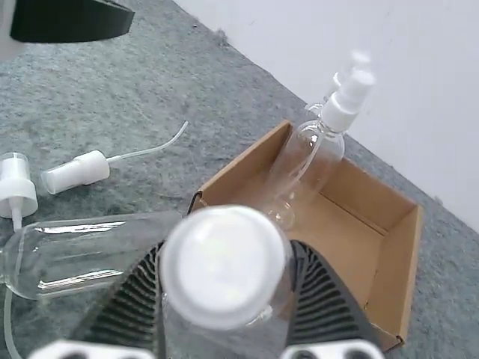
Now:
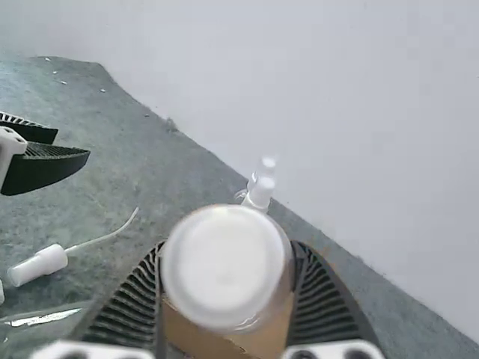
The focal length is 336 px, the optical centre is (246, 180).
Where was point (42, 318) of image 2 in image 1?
[81, 228]
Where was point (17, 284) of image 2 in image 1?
[53, 191]
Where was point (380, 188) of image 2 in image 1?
out of view
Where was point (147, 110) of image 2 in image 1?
[196, 20]
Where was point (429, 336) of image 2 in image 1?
out of view
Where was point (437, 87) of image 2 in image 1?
out of view
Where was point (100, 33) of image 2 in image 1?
out of view
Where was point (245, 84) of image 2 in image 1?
out of view
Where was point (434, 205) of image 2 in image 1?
out of view
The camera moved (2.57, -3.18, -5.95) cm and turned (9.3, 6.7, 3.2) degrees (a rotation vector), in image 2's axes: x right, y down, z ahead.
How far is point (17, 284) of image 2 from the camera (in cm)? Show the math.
Match in image 1: (53, 191)
Lens distortion: small
Corrected for the turn = (53, 191) rotated by (-9.3, -6.7, -3.2) degrees = (-6, 263)
Disparity in x = -6 - 17 = -23 px
Pixels from centre = -6 - 246 = -252 px
Depth = (focal length × move right - pixels from centre × move ahead) / disparity = (336 × 2.57 - (-252) × (-5.95)) / (-23) = (863.52 - 1499.4) / (-23) = -635.88 / (-23) = 27.6 cm
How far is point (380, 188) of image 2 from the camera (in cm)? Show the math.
Match in image 1: out of view, so can't triangulate
Depth ≈ 47.2 cm
